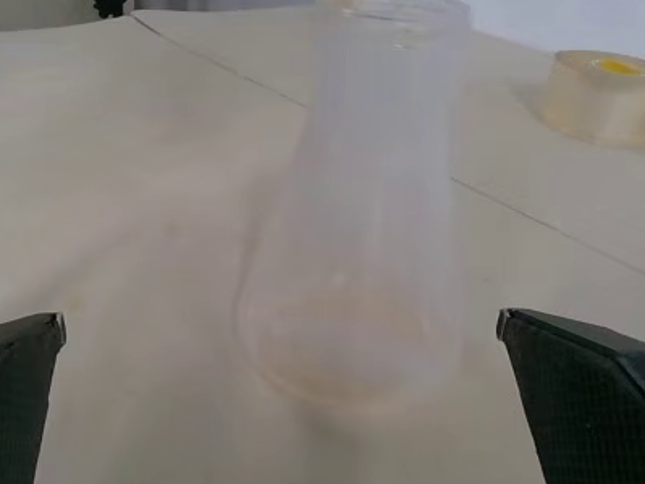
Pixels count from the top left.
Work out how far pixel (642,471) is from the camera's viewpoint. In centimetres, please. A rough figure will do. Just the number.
7
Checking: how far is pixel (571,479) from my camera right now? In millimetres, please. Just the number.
84
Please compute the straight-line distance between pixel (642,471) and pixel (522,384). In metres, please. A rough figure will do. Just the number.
0.03
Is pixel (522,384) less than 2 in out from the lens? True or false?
false
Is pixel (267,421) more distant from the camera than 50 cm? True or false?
false
